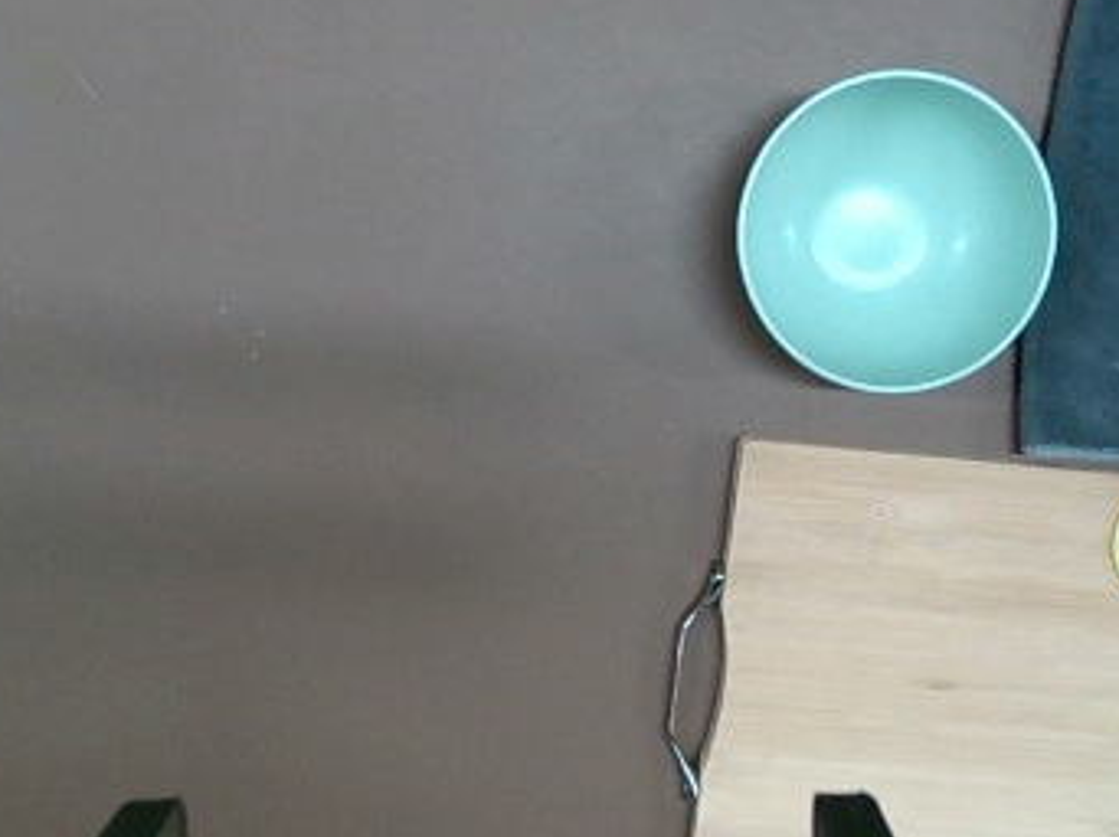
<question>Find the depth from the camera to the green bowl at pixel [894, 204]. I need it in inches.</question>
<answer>22.1 in</answer>
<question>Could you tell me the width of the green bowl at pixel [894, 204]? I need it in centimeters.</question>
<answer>13.2 cm</answer>
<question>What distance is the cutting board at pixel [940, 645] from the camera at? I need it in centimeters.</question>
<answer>58.7 cm</answer>
